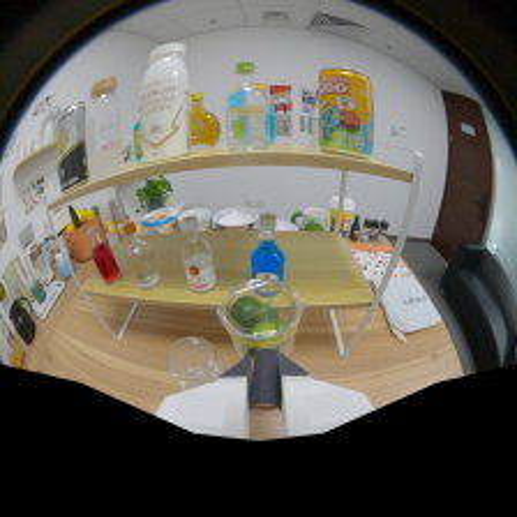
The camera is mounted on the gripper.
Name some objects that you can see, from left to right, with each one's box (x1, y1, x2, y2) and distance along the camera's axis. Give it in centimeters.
1. two-tier wooden shelf: [48, 145, 422, 344]; 29.4 cm
2. red liquid bottle: [88, 226, 122, 284]; 23.9 cm
3. clear glass bottle: [125, 222, 162, 291]; 23.1 cm
4. clear drinking glass: [166, 337, 224, 390]; 25.4 cm
5. clear glass bottle: [180, 217, 217, 293]; 22.2 cm
6. clear glass bottle: [189, 92, 222, 150]; 22.8 cm
7. clear glass bottle: [226, 62, 268, 150]; 13.3 cm
8. blue liquid bottle: [252, 215, 284, 282]; 22.1 cm
9. white notebook: [383, 275, 441, 332]; 38.5 cm

